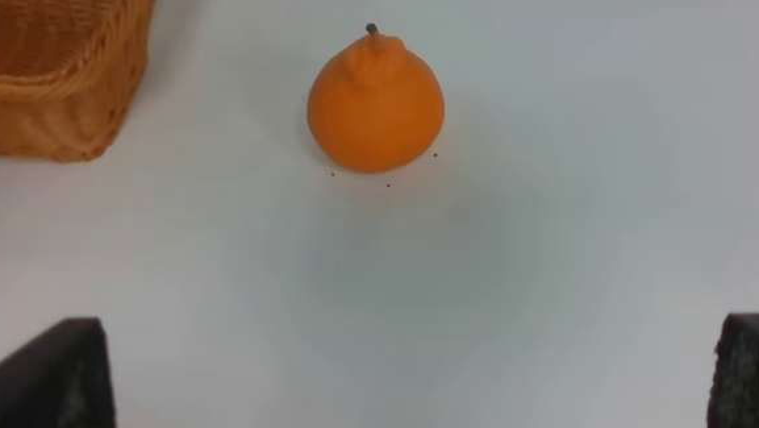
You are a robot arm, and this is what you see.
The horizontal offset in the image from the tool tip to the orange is seven millimetres to the left.
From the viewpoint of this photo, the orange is four hundred fifty-four millimetres away.
